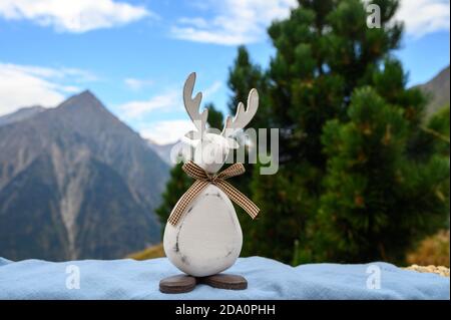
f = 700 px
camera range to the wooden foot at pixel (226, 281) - 62.7cm
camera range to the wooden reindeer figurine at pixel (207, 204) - 63.0cm
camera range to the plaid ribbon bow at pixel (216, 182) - 65.1cm
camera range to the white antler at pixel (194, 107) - 63.4cm
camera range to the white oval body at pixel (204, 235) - 62.4cm
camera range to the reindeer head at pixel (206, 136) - 63.3cm
